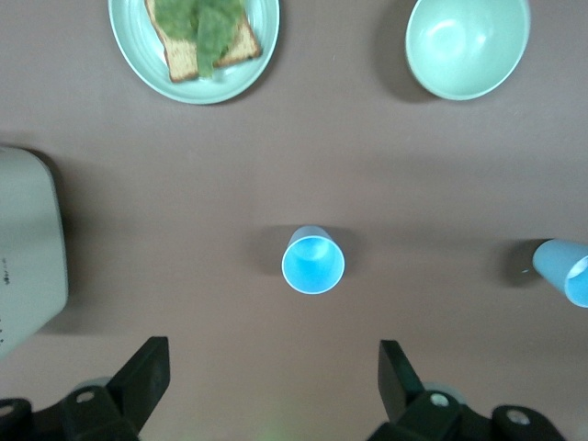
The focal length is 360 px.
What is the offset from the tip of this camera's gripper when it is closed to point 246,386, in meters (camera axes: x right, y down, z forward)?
(-0.073, 0.206, 0.424)

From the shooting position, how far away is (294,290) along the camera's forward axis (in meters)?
0.540

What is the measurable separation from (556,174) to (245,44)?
452mm

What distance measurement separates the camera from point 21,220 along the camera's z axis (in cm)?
41.8

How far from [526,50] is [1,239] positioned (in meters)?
0.665

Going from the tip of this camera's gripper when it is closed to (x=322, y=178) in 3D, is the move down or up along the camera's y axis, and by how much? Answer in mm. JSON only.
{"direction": "up", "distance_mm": 125}

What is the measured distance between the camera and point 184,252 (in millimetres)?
522

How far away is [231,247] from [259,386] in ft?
0.809

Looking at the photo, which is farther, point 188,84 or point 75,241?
point 75,241

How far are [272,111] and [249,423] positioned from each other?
51.3 cm

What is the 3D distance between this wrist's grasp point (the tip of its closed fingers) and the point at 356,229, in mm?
366

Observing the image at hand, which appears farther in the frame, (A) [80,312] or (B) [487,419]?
(A) [80,312]

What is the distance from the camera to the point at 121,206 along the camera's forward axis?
0.502 m

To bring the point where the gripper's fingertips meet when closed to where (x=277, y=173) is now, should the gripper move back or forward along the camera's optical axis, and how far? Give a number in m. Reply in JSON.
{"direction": "forward", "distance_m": 0.326}

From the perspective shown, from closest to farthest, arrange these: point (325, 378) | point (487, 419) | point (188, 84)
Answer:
point (487, 419) → point (188, 84) → point (325, 378)

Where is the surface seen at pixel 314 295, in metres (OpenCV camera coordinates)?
(0.027, 0.108, 0.543)

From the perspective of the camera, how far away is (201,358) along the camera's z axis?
0.573 meters

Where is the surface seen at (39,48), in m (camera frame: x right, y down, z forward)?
(-0.325, -0.222, 0.445)

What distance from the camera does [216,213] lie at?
506 millimetres

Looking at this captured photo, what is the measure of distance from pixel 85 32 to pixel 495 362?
2.502 ft

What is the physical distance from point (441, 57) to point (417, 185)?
0.163 meters

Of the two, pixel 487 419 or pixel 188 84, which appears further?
pixel 188 84

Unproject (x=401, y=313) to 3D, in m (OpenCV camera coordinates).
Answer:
(0.162, 0.138, 0.551)

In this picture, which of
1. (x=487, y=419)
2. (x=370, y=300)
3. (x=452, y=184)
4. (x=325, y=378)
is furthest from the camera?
(x=325, y=378)

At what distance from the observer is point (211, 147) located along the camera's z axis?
0.480 m

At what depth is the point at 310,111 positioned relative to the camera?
1.536 feet

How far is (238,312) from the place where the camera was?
0.550m
